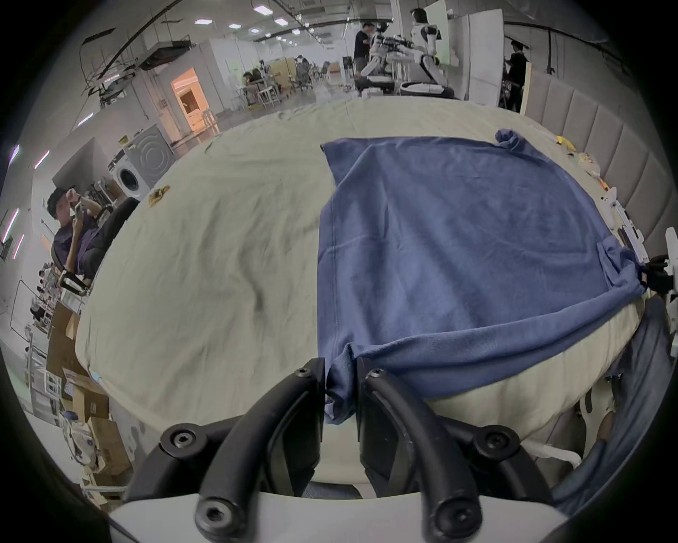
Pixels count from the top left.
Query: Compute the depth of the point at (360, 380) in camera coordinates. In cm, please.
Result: approximately 8.3 centimeters
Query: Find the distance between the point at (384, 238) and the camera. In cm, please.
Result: approximately 20.6 centimeters
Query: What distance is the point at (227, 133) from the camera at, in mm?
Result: approximately 703 millimeters
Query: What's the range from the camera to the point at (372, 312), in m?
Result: approximately 0.163 meters
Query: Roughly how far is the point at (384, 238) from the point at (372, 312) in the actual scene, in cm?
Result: approximately 8.4 centimeters
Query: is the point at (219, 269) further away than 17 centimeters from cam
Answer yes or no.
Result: yes
